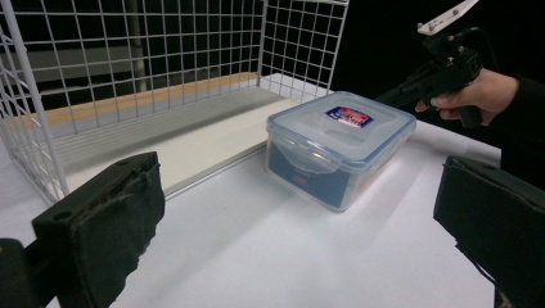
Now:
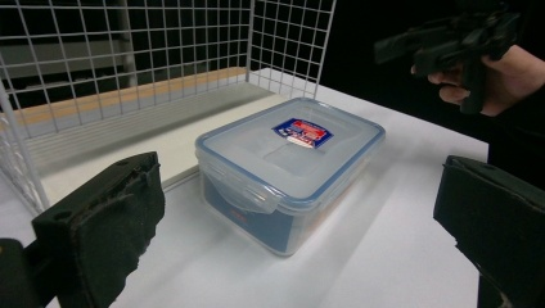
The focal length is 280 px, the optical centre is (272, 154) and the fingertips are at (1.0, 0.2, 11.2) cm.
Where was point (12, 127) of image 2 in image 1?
[43, 127]
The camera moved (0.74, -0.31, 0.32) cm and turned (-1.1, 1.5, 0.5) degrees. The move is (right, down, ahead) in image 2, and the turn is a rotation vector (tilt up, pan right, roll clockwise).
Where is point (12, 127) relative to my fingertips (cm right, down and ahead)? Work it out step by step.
Match in image 1: (43, 127)
Lens distortion: small
Without the rotation = (43, 127) rotated by (1.1, -1.5, -0.5) degrees = (30, 123)
Shift in x = 30 - 12 = 18 px
Pixels from centre = 30 - 272 = -242 px
Depth = (focal length · move right - pixels from centre · move ahead) / shift = (280 · 0.74 - (-242) · 0.32) / 18 = (207.2 - (-77.44)) / 18 = 284.64 / 18 = 15.8 cm
Right of the camera ≈ -14.9 cm
Down from the camera ≈ -1.5 cm
Offset = (right, down, depth) - fingertips = (-14.9, -1.5, 15.8) - (1.0, 0.2, 11.2) = (-15.9, -1.7, 4.6) cm
Between the fingers? no
